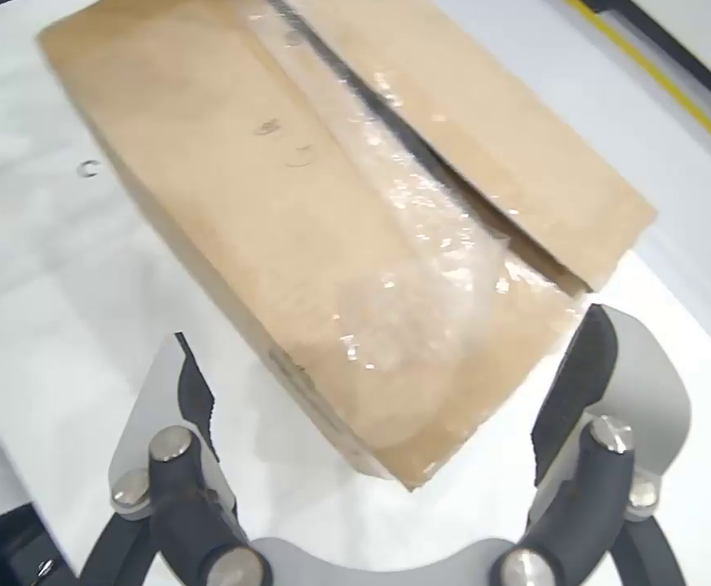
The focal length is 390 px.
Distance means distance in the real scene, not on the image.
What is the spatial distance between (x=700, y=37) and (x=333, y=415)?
8.102 feet

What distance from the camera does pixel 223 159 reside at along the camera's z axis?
0.680 feet

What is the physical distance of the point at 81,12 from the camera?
229 millimetres

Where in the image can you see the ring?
(86, 166)

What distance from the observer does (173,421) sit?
90mm

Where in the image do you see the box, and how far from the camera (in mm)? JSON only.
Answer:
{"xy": [280, 132], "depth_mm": 216}

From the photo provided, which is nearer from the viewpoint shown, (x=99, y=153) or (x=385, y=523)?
(x=385, y=523)

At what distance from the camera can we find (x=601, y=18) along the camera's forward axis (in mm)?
1801

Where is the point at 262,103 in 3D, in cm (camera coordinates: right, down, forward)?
(-5.2, -10.2, 22.0)

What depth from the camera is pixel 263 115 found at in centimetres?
21.8

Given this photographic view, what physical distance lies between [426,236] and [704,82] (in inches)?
94.52

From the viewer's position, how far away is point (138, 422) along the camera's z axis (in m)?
0.092

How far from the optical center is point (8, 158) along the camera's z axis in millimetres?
363

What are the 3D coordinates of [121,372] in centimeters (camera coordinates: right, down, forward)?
(-17.5, 6.2, 31.3)

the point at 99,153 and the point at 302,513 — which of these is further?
the point at 99,153

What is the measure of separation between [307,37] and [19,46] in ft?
1.264

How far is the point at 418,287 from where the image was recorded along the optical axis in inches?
7.65

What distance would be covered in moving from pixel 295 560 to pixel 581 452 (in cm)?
5.2

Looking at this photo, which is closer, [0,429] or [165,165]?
[165,165]
